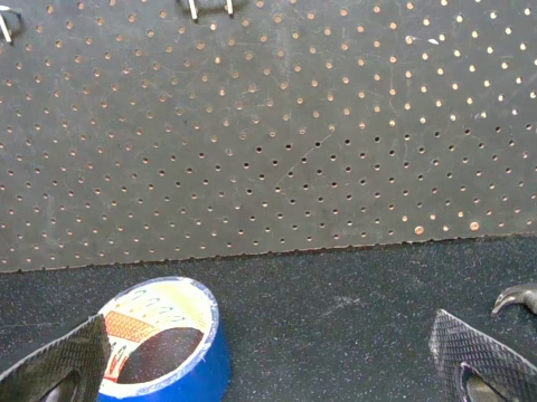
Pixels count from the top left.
- To back the gripper away from the hammer @ (536, 295) along the image's horizontal axis, should it move left or right?
- Left.
- In the wrist camera image, does the blue tape roll @ (196, 383) need to be moved right or left to be at the hammer @ (536, 295)?
- Right.
- Compared with the blue tape roll @ (196, 383), is the hammer @ (536, 295) down or up in the picture?
- Up.
